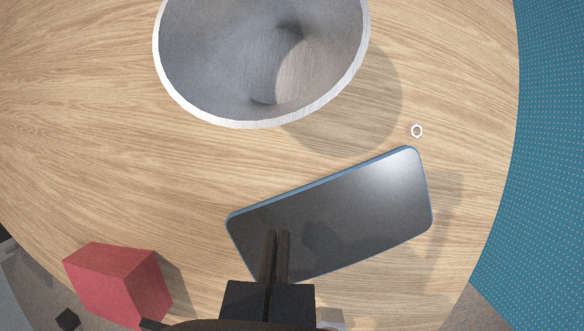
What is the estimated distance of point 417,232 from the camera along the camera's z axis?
0.166 m

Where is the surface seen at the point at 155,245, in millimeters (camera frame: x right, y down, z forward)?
(-130, 76, 185)

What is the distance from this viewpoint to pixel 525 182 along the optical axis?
1.134 ft

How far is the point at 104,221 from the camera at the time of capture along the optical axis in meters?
0.185

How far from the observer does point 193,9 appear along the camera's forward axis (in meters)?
0.091

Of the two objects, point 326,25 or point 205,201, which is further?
point 205,201

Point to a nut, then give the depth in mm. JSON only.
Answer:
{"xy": [419, 131], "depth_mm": 159}

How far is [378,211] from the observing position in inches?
6.45

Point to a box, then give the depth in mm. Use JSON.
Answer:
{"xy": [119, 283], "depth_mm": 135}

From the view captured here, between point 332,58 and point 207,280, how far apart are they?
207 millimetres

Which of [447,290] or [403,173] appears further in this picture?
[447,290]

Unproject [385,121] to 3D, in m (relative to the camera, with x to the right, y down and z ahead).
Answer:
(0.070, -0.033, 0.161)

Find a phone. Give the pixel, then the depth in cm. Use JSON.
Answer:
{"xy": [339, 216], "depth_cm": 16.5}

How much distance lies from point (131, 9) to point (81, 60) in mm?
82

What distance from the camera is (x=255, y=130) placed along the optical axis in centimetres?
16.5

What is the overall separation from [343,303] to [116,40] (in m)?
0.333

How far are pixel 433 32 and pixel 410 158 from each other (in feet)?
0.362

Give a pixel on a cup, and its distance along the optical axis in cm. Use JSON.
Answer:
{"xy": [258, 56], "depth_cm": 15.2}

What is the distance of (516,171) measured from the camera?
14.97 inches

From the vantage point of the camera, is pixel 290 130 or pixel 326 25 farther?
pixel 290 130

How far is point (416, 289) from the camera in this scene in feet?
0.609
